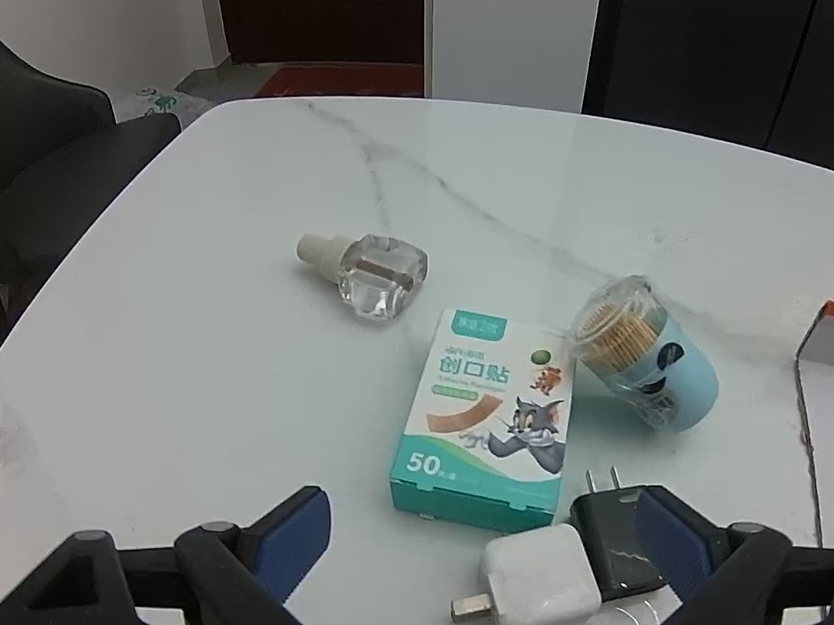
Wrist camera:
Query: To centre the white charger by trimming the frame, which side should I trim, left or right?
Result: left
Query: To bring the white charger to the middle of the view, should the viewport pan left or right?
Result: right
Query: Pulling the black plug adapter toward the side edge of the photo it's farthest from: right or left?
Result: left
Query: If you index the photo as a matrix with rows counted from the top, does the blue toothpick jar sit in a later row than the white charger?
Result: no
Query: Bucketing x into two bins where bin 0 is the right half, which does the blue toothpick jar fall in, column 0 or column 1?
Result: column 0
